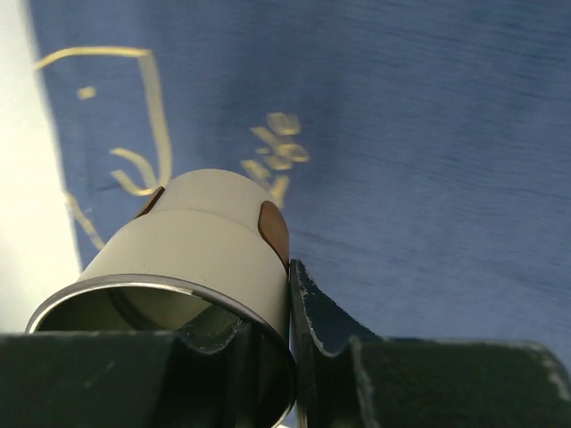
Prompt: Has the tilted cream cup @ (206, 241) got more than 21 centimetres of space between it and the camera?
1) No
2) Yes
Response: 1)

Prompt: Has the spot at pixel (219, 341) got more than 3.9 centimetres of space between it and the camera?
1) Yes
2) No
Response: 1)

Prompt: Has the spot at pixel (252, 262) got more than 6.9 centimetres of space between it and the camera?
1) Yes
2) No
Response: 1)

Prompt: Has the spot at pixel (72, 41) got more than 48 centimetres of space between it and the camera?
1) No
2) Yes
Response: 1)

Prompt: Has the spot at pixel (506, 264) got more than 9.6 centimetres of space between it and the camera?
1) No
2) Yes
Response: 2)

